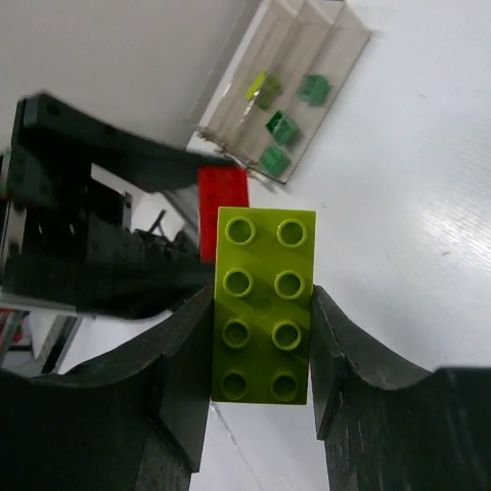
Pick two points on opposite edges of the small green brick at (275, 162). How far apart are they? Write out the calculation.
Physical size: about 3.7 cm
Edges: (264, 151), (283, 170)
Size in the image = sqrt((283 - 264)^2 + (170 - 151)^2) = 27 px
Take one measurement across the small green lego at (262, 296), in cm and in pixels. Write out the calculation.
Physical size: about 6.3 cm
Edges: (258, 402), (267, 210)
Size in the image = sqrt((267 - 258)^2 + (402 - 210)^2) = 192 px
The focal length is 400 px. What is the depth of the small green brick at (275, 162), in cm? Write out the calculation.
Depth = focal length * physical size / size in the image = 400 * 3.7 / 27 = 54.8 cm
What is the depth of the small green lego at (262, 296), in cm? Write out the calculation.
Depth = focal length * physical size / size in the image = 400 * 6.3 / 192 = 13.1 cm
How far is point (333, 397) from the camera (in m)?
0.075
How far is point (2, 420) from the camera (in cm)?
3.8
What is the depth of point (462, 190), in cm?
36.8
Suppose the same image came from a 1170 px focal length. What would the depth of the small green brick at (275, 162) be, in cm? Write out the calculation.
Depth = focal length * physical size / size in the image = 1170 * 3.7 / 27 = 160.3 cm
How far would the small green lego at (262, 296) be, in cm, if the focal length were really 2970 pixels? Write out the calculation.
Depth = focal length * physical size / size in the image = 2970 * 6.3 / 192 = 97.5 cm
